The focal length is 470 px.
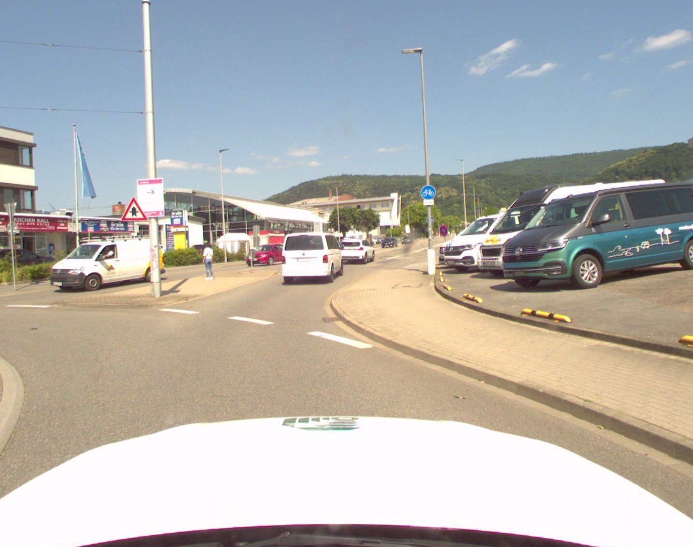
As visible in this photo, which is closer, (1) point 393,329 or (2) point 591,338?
(2) point 591,338

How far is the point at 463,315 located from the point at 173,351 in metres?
5.00

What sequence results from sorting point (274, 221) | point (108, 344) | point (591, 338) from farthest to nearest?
point (274, 221) → point (108, 344) → point (591, 338)

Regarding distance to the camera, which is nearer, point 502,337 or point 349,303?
point 502,337

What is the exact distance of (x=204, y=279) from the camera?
2156 centimetres

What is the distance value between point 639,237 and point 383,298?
5617 millimetres

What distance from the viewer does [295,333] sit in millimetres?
8323

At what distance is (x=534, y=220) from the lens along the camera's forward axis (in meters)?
11.3

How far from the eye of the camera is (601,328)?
6.50m

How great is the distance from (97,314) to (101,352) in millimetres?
5533

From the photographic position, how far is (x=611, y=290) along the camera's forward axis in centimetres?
920

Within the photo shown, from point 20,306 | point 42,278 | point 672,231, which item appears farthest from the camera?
point 42,278

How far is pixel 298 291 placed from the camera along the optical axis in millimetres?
15764

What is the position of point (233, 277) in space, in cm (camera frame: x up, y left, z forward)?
(-14, 541, 2178)

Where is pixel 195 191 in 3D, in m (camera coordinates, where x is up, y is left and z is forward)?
(11.83, 22.36, 66.27)

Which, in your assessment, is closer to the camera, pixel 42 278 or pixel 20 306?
pixel 20 306

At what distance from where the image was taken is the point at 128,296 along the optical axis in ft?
49.8

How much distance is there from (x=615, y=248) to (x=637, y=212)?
104 centimetres

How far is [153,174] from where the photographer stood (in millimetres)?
14333

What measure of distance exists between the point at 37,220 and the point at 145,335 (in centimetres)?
3205

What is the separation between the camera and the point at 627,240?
9.92 meters

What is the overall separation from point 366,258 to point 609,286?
2061cm

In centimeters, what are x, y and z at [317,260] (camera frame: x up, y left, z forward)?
(50, 115, 1725)
